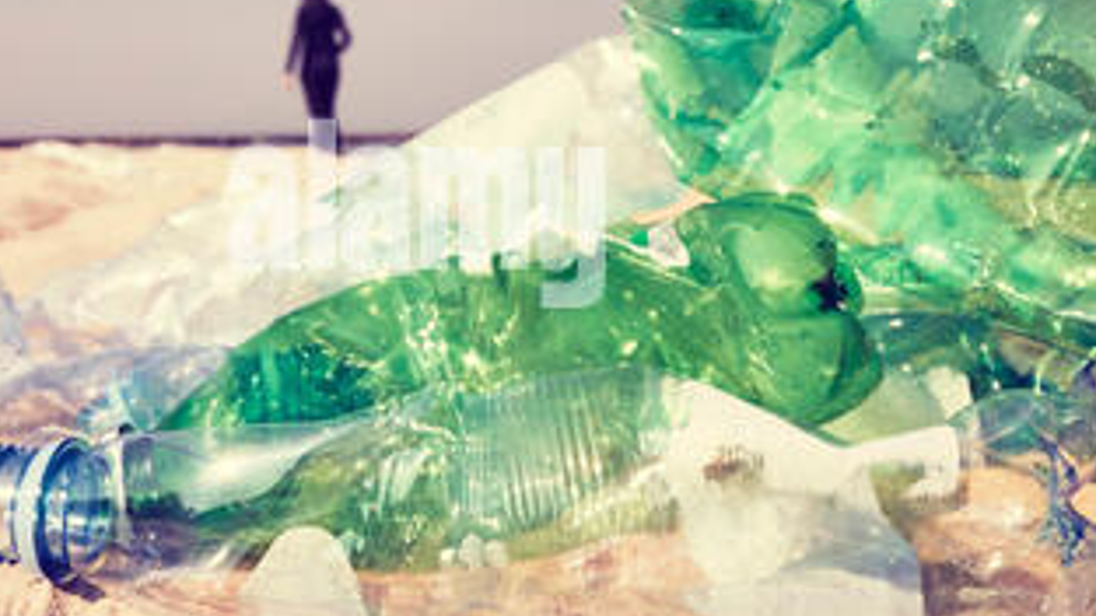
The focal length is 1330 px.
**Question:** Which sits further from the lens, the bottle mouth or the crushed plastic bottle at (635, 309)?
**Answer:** crushed plastic bottle

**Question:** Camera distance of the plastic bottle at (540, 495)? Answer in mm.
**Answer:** 256

